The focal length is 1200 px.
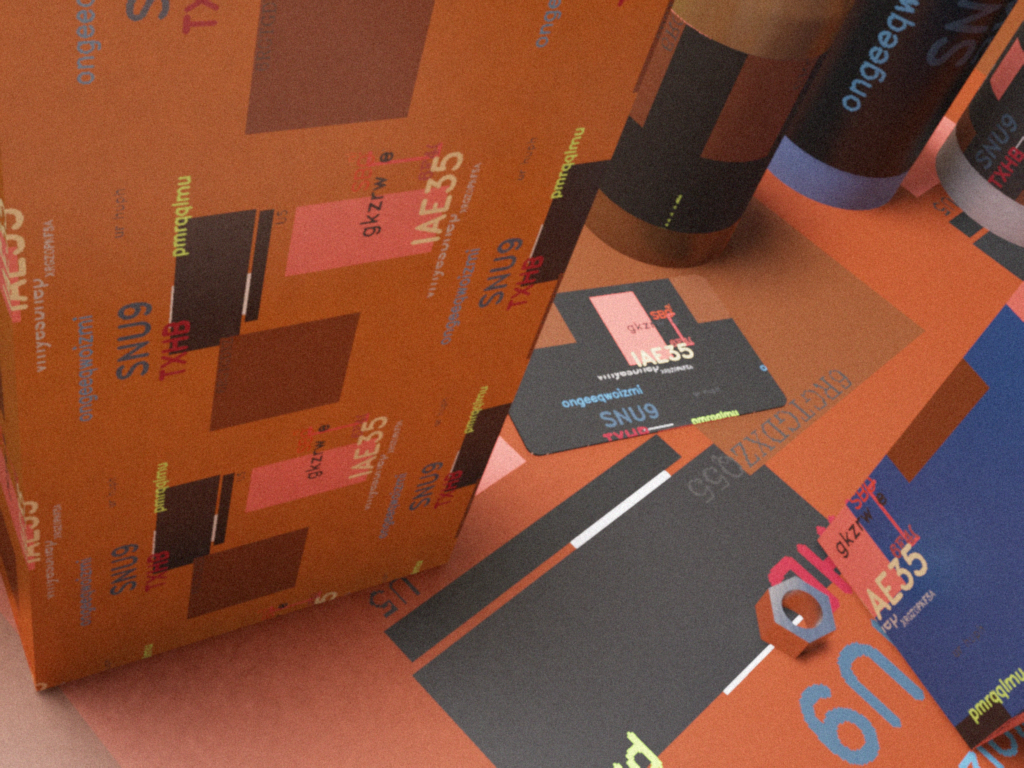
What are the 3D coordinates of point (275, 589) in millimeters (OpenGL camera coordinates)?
(-50, -43, -252)

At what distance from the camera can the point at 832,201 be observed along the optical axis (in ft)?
1.378

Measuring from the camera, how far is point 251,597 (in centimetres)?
25.0

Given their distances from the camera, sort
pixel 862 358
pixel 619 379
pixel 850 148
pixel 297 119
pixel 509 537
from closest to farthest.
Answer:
pixel 297 119 < pixel 509 537 < pixel 619 379 < pixel 862 358 < pixel 850 148

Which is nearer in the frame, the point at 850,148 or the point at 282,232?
the point at 282,232

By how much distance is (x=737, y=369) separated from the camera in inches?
13.88

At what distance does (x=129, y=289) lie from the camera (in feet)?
0.545

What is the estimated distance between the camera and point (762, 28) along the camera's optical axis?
31.3cm

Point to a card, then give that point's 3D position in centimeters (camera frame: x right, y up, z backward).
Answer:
(637, 366), at (3.6, 0.5, -34.2)

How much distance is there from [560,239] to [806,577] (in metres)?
0.144

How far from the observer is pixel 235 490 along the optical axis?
0.711 ft

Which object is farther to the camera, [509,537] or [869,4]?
[869,4]

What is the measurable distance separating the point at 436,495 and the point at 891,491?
0.114 metres

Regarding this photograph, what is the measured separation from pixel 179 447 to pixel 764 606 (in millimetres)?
156

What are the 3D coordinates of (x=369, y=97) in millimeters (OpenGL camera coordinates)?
(-19, 38, -160)

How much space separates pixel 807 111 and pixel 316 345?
262 mm

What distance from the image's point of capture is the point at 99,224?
6.09 inches

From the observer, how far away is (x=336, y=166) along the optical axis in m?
0.167
